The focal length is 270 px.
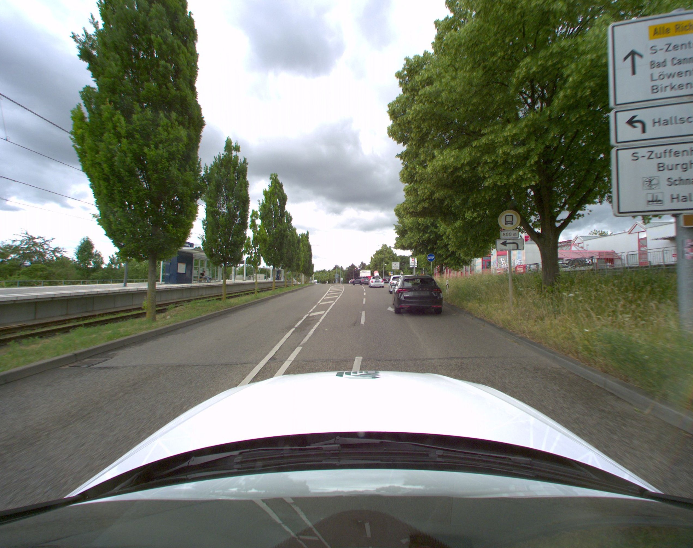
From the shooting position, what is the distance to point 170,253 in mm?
9590

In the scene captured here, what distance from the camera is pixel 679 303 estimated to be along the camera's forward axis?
18.0 feet

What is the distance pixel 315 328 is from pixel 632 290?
8.36 m

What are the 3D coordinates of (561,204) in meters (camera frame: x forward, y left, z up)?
(8.29, -6.92, 2.19)

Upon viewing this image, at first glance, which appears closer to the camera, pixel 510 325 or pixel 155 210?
pixel 510 325

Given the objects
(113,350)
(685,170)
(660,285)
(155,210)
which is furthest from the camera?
(155,210)

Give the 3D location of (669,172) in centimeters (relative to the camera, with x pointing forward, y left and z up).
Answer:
(388, -493, 152)

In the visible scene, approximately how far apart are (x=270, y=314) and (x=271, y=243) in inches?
591

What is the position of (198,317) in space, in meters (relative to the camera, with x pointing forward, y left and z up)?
(9.28, 5.06, -1.47)

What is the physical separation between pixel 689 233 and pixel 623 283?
36.8 m

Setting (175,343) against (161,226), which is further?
(161,226)

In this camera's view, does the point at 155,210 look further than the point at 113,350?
Yes

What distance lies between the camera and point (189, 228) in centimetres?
951

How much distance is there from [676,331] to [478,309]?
5.60 meters

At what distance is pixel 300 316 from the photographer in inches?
383

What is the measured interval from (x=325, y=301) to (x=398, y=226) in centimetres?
1213

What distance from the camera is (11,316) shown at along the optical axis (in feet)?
33.7

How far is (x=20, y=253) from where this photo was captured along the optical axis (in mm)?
43326

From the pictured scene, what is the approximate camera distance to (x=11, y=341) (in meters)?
7.82

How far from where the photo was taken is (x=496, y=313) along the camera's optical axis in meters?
7.27

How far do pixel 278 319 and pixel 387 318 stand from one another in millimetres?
3786

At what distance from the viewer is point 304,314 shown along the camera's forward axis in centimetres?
1025

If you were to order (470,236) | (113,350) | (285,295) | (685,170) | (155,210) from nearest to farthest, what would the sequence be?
1. (685,170)
2. (113,350)
3. (155,210)
4. (470,236)
5. (285,295)
